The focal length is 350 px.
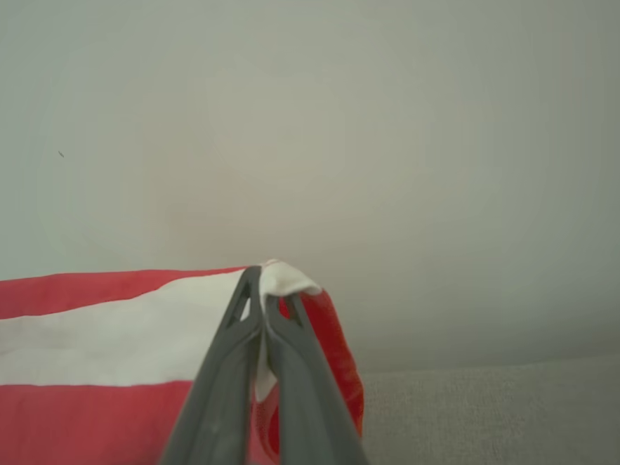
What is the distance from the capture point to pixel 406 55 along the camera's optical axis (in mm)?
309

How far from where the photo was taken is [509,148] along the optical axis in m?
0.326

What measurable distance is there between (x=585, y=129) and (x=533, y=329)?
217 mm

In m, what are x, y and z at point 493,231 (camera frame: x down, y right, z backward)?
(-0.001, 0.181, -0.361)

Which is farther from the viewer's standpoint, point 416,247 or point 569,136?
point 416,247

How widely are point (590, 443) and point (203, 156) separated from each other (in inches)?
15.11

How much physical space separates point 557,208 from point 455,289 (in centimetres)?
12.1

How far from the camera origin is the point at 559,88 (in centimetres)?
30.2

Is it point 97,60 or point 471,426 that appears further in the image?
point 97,60

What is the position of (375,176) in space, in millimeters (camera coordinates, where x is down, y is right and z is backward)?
(-55, 63, -356)

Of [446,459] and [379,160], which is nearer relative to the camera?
[446,459]

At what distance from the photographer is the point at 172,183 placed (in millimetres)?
399

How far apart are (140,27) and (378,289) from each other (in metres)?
0.367

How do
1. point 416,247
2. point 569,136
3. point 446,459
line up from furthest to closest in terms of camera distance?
point 416,247 > point 569,136 > point 446,459

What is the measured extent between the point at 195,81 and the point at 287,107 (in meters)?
0.096

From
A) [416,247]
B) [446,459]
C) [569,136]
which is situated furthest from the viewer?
[416,247]

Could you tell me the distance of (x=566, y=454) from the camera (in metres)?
0.176

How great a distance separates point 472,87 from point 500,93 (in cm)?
2.3

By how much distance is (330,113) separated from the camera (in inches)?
13.30

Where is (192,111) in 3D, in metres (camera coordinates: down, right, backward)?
(-0.125, -0.122, -0.358)

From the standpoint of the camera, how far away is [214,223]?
41.2cm

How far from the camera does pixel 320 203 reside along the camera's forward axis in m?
0.378

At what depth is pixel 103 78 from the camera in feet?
1.168
